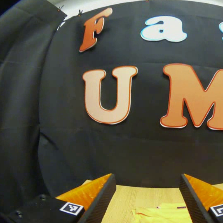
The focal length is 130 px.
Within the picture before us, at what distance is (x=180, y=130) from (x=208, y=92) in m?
0.24

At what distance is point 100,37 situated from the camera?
69.2cm

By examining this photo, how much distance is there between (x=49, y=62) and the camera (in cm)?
74.0

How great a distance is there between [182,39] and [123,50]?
1.033 feet

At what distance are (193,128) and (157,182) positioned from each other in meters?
0.37

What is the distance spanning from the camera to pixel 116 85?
645 mm

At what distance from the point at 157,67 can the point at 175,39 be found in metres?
0.22

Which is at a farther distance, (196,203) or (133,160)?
(133,160)

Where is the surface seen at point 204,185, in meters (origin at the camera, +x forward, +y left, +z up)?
(0.082, -0.081, -0.081)

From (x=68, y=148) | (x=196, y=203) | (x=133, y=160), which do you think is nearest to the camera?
(x=196, y=203)

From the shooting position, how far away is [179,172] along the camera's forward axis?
20.46 inches

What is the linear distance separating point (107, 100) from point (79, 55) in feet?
1.27

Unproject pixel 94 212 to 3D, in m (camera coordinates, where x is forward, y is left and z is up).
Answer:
(0.072, 0.021, -0.084)

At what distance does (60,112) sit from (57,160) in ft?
1.08

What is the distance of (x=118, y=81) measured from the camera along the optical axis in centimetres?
63.8

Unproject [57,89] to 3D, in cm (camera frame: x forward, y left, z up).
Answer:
(74.8, 33.2, 14.9)

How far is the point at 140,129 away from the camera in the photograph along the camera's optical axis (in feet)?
1.94

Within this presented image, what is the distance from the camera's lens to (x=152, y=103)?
0.57m

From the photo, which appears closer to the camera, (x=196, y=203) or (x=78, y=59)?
(x=196, y=203)

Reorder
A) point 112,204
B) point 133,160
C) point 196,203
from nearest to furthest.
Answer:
1. point 196,203
2. point 112,204
3. point 133,160

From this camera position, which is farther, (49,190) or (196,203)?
(49,190)

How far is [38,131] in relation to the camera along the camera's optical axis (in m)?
0.71

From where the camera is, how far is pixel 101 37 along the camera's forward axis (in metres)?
0.69
